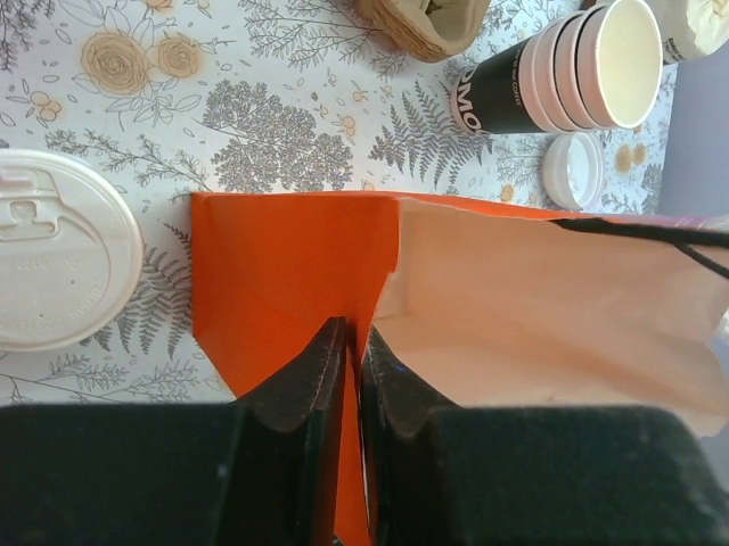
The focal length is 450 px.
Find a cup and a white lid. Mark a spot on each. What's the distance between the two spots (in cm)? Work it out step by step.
Cup: pixel (619, 48), depth ≈ 31.1 cm
White lid: pixel (72, 249), depth ≈ 19.7 cm
Offset across the image ≈ 34.6 cm
Depth offset = 31.1 - 19.7 = 11.4 cm
Distance = sqrt(offset across the image^2 + depth offset^2) = sqrt(34.6^2 + 11.4^2) = 36.4 cm
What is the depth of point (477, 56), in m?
0.449
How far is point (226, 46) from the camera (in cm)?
32.6
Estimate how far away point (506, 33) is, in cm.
46.4
